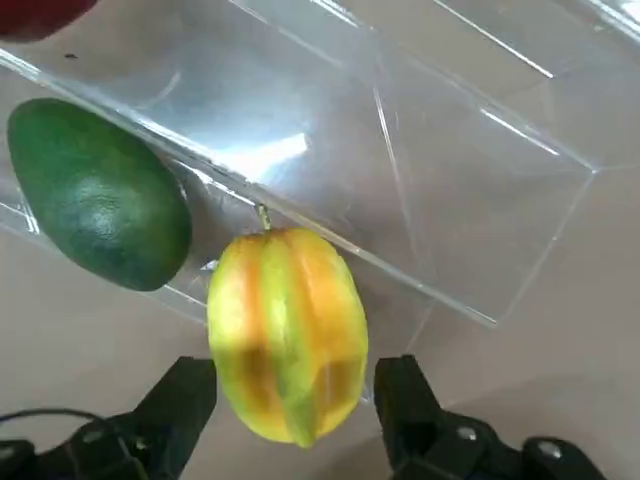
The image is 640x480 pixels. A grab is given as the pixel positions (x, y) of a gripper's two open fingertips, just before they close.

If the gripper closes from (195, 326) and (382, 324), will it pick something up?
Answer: Yes

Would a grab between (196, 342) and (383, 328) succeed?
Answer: Yes

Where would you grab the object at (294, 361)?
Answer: [[195, 338], [383, 318]]

